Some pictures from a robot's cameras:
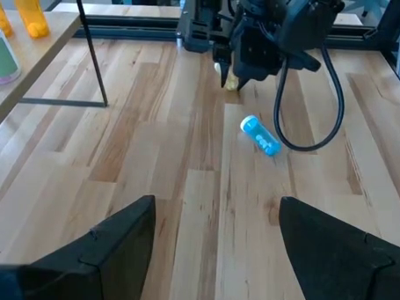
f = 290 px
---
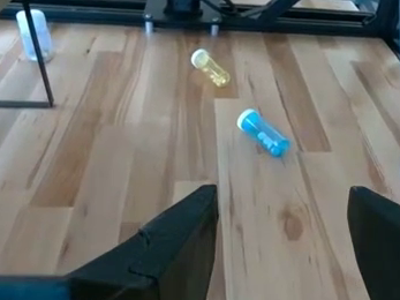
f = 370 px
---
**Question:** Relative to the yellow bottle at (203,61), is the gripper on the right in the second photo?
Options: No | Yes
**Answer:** Yes

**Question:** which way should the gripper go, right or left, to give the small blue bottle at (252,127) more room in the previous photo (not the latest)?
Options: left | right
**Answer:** left

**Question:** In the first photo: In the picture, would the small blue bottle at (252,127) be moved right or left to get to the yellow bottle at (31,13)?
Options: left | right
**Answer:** left

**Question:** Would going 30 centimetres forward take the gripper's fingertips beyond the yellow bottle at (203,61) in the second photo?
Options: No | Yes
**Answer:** No

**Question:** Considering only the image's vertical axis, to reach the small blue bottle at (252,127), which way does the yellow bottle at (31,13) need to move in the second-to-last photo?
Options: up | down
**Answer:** down

